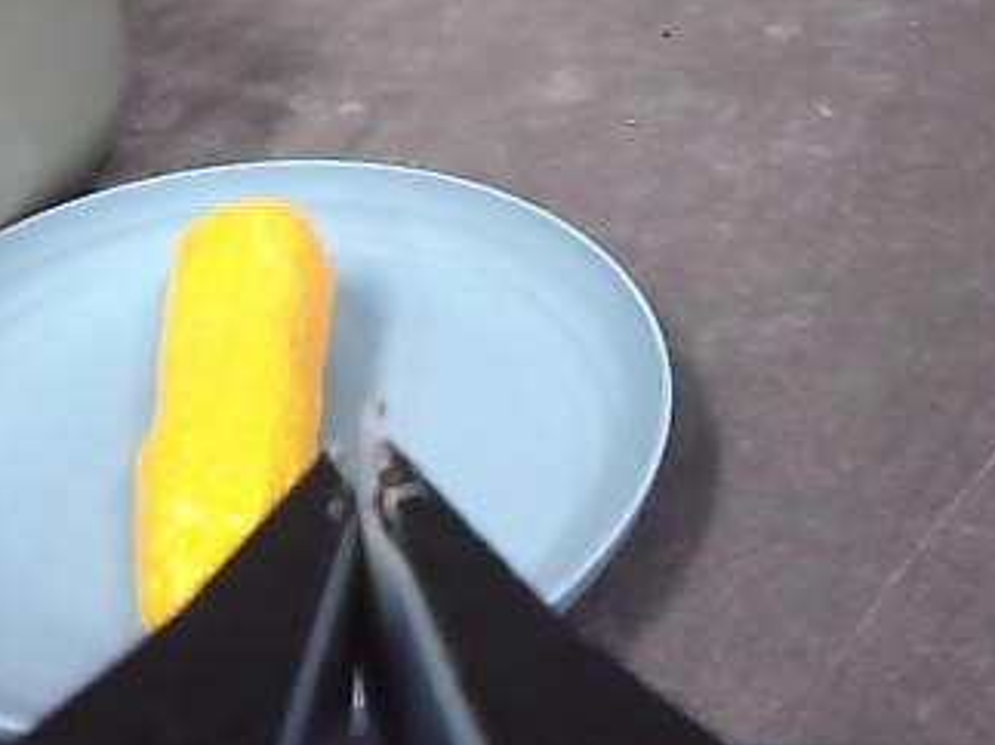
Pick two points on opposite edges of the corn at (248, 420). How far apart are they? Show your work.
Actual span ≈ 3.8 cm
Opposite edges: (151, 404), (318, 433)
Span in pixels = √((318 - 151)² + (433 - 404)²) = 169 px
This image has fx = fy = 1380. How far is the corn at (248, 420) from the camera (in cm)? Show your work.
Depth = focal length × actual span / span in pixels = 1380 × 3.8 / 169 = 31.0 cm
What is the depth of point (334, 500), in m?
0.115
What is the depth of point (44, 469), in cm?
32.8
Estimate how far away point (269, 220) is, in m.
0.347
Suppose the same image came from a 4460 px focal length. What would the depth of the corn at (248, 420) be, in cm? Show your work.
Depth = focal length × actual span / span in pixels = 4460 × 3.8 / 169 = 100.3 cm
